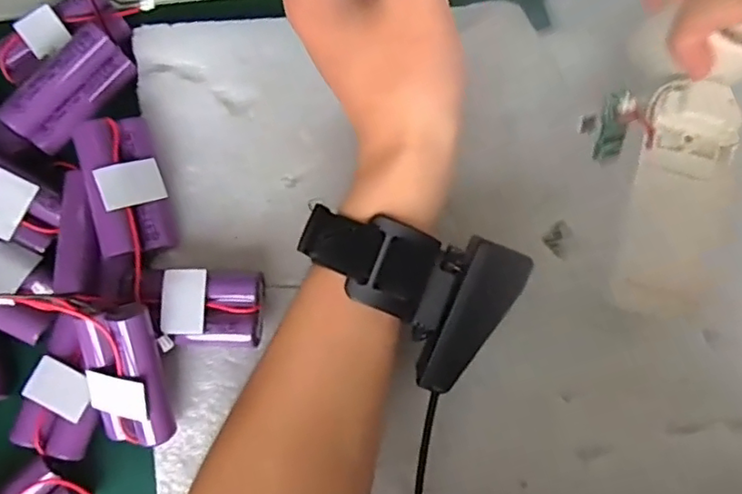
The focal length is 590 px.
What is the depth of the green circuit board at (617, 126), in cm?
28.2
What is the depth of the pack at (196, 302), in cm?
28.3
